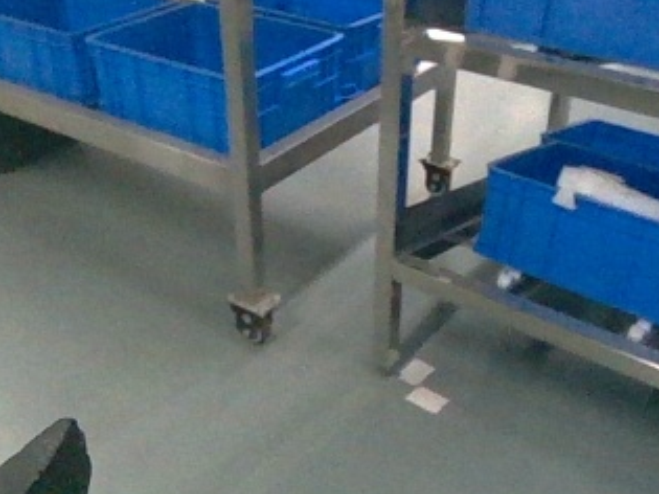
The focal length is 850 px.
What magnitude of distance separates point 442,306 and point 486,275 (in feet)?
0.65

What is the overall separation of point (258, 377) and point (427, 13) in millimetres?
740

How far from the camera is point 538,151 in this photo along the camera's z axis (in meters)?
1.58

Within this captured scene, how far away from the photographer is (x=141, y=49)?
1850mm

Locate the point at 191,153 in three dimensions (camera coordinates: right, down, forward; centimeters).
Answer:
(-25.5, -17.3, 158.5)

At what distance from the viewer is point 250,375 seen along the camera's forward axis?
63.71 inches

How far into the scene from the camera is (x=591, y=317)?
1.45 metres

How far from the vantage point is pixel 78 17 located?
7.087 ft

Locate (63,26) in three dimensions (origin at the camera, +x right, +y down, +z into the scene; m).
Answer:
(-0.676, -0.564, 2.186)

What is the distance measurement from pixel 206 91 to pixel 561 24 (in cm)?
65.8

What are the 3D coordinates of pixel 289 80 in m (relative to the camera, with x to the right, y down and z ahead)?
(-0.073, -0.307, 1.568)

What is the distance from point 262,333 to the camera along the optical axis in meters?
1.68

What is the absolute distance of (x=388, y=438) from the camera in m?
1.47

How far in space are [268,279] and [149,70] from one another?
0.53 metres

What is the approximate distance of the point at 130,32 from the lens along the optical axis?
1.81 m

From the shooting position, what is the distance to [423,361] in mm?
1642
